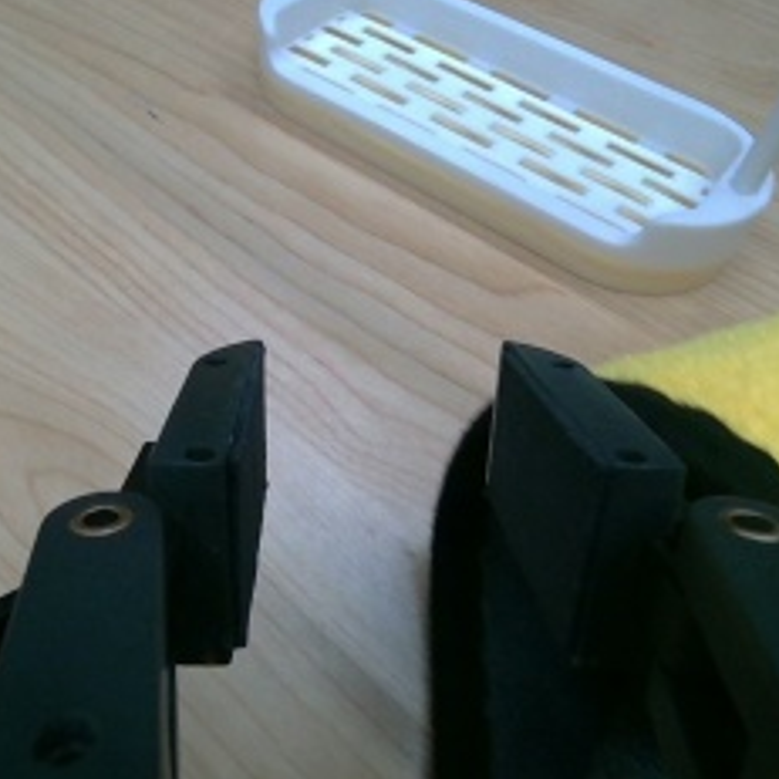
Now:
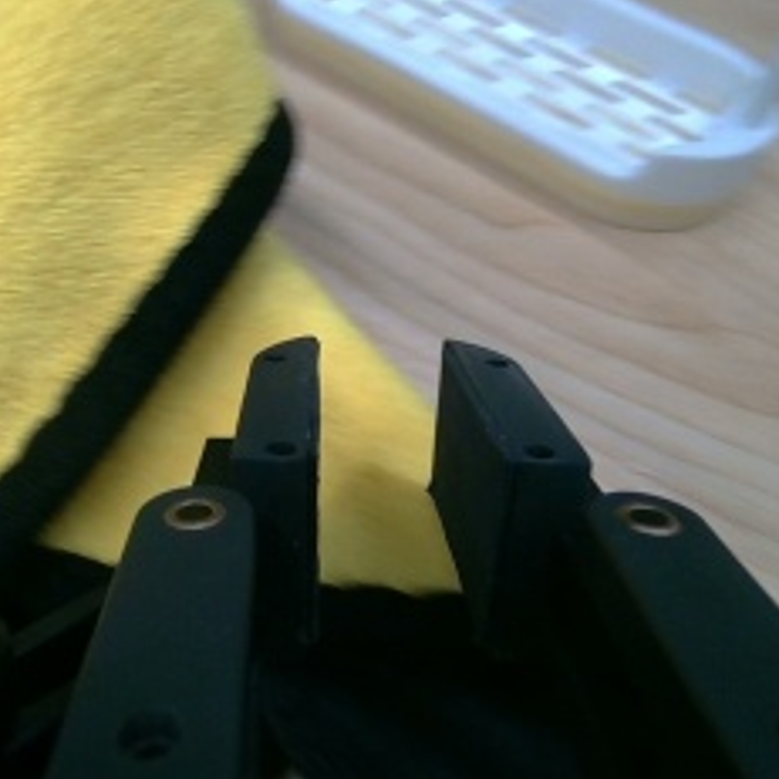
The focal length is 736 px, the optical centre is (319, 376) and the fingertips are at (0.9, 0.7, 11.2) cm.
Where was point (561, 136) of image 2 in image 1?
[558, 203]
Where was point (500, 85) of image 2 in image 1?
[495, 151]
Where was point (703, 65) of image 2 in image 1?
[692, 128]
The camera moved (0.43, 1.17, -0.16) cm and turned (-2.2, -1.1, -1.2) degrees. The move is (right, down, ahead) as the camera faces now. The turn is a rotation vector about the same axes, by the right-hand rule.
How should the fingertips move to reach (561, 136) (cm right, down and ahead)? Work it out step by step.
In image 1: (558, 203)
Lens distortion: small
Without the rotation = (558, 203) rotated by (2.2, 1.1, 1.2) degrees = (580, 177)
Disparity in y = 177 - 136 = 41 px
Pixels from centre = 177 - 376 = -199 px
Depth = (focal length × move down - pixels from centre × move ahead) / disparity = (736 × 1.17 - (-199) × (-0.16)) / 41 = (861.12 - 31.84) / 41 = 829.28 / 41 = 20.2 cm
Right of the camera = (x - centre x) × depth / focal length = (561 - 319) × 20.2 / 736 = 6.6 cm
Down from the camera = (y - centre y) × depth / focal length = (136 - 376) × 20.2 / 736 = -6.6 cm
From the fingertips = (right, down, depth) - fingertips = (6.6, -6.6, 20.2) - (0.9, 0.7, 11.2) = (5.7, -7.3, 9.0) cm
If I closed now, would that point be between the fingertips? no
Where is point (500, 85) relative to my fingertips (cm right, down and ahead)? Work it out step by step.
In image 1: (495, 151)
Lens distortion: small
Without the rotation = (495, 151) rotated by (2.2, 1.1, 1.2) degrees = (517, 123)
Disparity in y = 123 - 85 = 38 px
Pixels from centre = 123 - 376 = -253 px
Depth = (focal length × move down - pixels from centre × move ahead) / disparity = (736 × 1.17 - (-253) × (-0.16)) / 38 = (861.12 - 40.48) / 38 = 820.64 / 38 = 21.6 cm
Right of the camera = (x - centre x) × depth / focal length = (500 - 319) × 21.6 / 736 = 5.3 cm
Down from the camera = (y - centre y) × depth / focal length = (85 - 376) × 21.6 / 736 = -8.5 cm
From the fingertips = (right, down, depth) - fingertips = (5.3, -8.5, 21.6) - (0.9, 0.7, 11.2) = (4.4, -9.2, 10.4) cm
If I closed now, would that point be between the fingertips? no
